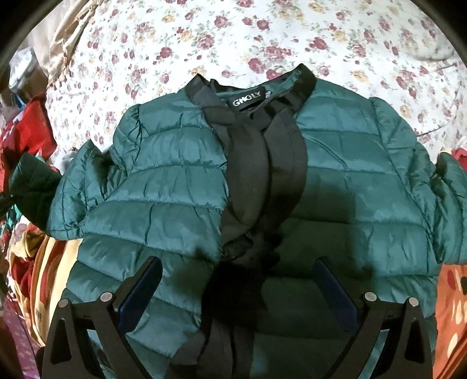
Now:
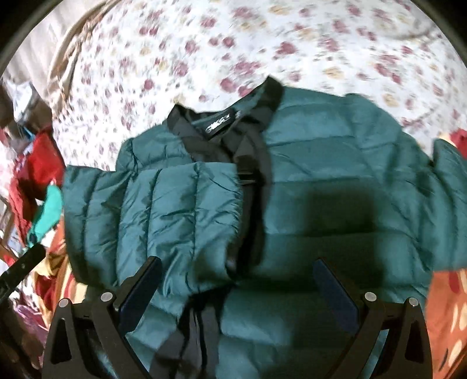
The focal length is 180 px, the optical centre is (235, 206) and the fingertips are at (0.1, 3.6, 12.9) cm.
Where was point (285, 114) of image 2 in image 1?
[318, 103]
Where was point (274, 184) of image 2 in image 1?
[308, 168]
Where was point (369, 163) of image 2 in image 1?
[393, 162]
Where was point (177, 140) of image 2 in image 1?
[196, 109]
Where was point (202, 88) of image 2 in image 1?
[227, 64]
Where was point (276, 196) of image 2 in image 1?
[310, 180]
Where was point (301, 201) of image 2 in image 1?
[334, 187]
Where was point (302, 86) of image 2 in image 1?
[331, 80]
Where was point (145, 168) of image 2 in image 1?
[151, 137]
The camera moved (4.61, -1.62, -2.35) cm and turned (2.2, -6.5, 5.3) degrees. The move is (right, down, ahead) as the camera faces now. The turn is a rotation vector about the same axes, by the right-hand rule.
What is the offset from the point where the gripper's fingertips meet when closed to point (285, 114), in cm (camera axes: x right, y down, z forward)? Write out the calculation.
In image 1: (318, 103)
Lens distortion: too large to triangulate
Depth by eye ≈ 18.9 cm
Right of the camera ≈ 6.0 cm
Down from the camera ≈ -11.0 cm
From the fingertips = (right, down, depth) - fingertips = (6.0, -11.0, 18.9) - (0.1, 3.6, 12.9) = (5.9, -14.6, 6.0) cm
If I closed now, would that point be between the fingertips? no
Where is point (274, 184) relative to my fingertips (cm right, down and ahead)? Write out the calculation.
In image 1: (308, 168)
Lens distortion: too large to triangulate
Depth by eye ≈ 17.9 cm
Right of the camera = (x - centre x) * depth / focal length = (274 - 235) * 17.9 / 180 = 3.9 cm
Down from the camera = (y - centre y) * depth / focal length = (184 - 206) * 17.9 / 180 = -2.2 cm
From the fingertips = (right, down, depth) - fingertips = (3.9, -2.2, 17.9) - (0.1, 3.6, 12.9) = (3.8, -5.8, 5.0) cm
If I closed now, would that point be between the fingertips? no
